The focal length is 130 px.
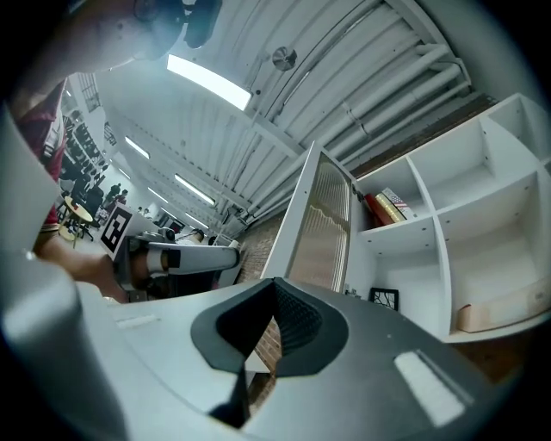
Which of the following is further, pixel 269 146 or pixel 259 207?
pixel 259 207

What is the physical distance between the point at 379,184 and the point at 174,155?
12.529 ft

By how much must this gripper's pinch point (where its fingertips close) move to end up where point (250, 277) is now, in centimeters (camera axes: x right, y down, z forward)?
(-36.9, 84.5, 170.1)

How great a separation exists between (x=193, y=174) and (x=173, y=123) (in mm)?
1204

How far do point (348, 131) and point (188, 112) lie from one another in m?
2.37

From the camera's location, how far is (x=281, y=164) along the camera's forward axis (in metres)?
1.94

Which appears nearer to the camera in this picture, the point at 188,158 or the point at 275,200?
the point at 275,200

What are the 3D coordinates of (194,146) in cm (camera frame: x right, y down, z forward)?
(-164.4, -142.0, 219.9)

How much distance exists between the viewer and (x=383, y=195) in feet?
1.58

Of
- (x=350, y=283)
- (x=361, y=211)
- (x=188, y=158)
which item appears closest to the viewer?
(x=350, y=283)

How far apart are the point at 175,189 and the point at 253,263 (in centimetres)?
393.2

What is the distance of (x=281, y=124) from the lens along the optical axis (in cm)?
140.2

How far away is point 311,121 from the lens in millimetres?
1254

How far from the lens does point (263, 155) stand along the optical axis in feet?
6.29

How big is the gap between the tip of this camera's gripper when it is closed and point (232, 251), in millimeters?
64

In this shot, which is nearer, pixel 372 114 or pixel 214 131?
pixel 372 114

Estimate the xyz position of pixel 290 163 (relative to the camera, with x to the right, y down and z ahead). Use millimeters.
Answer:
(224, -807, 1861)

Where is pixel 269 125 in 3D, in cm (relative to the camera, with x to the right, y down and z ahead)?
(-7.8, -110.1, 137.5)

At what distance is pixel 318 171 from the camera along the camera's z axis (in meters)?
0.45

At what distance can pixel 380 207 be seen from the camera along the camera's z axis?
468 mm

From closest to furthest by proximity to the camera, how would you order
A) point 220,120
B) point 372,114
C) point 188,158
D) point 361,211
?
1. point 361,211
2. point 372,114
3. point 220,120
4. point 188,158

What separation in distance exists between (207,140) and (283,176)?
163.7 cm

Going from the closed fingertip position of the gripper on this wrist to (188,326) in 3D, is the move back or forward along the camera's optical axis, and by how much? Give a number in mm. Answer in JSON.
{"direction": "back", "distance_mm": 62}

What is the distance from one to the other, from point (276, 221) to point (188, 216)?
380.1 cm

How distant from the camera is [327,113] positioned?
1115 millimetres

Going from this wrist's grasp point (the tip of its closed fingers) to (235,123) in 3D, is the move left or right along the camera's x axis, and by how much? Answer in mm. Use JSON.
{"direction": "left", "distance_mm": 562}

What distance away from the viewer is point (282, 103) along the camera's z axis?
46.96 inches
